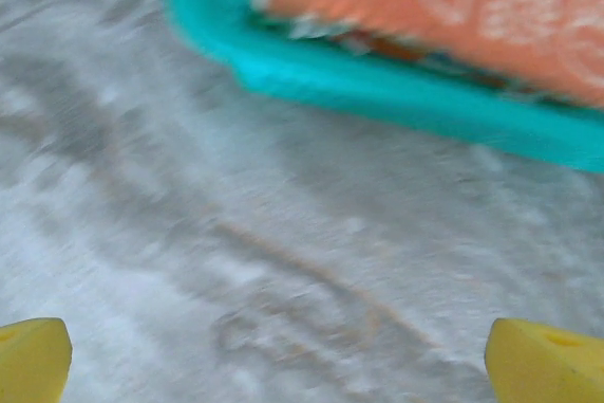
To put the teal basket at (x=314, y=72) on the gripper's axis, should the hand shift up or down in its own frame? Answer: up
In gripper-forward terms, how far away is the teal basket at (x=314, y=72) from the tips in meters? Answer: 0.108
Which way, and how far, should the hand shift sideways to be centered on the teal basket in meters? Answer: right by 0.015
